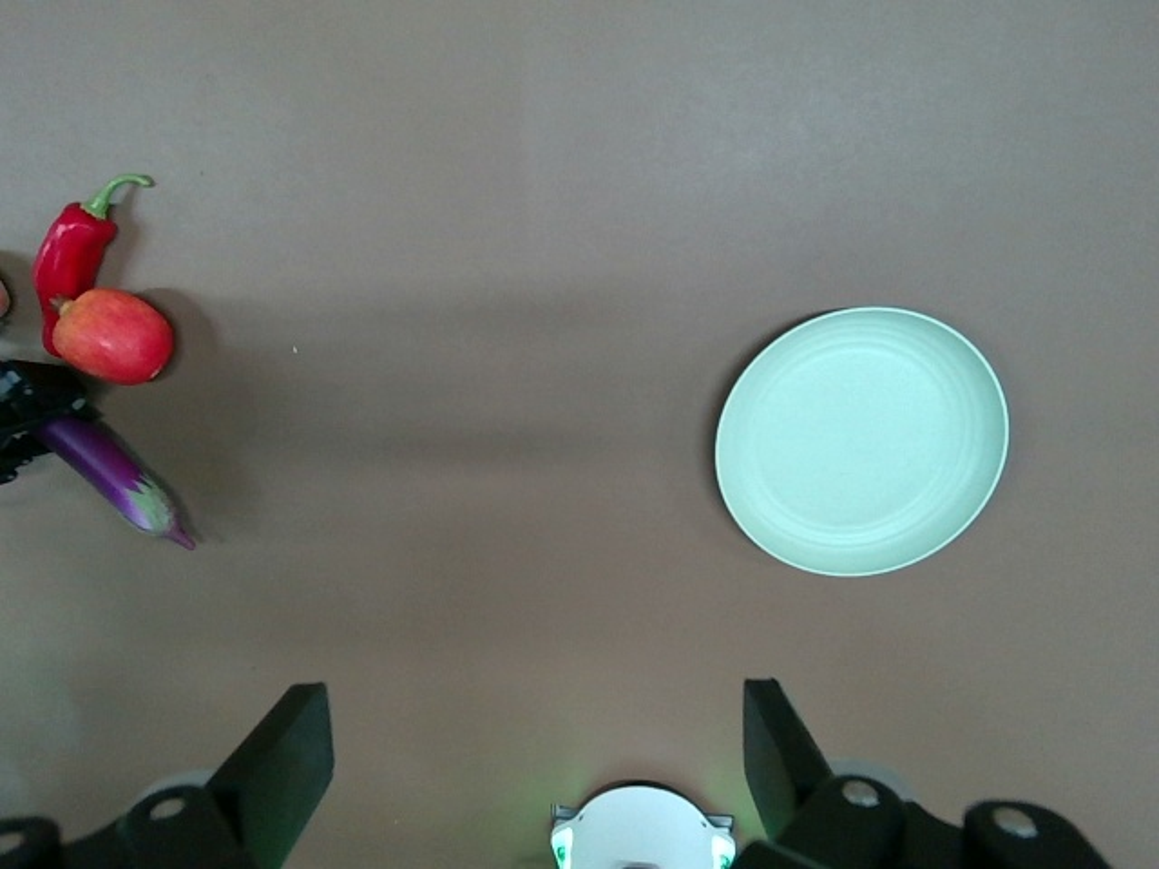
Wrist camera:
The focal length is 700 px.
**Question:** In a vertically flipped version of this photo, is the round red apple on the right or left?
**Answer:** left

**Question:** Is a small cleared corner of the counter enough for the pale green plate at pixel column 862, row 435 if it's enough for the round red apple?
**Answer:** no

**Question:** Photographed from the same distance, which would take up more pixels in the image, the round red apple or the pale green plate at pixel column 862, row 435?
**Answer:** the pale green plate

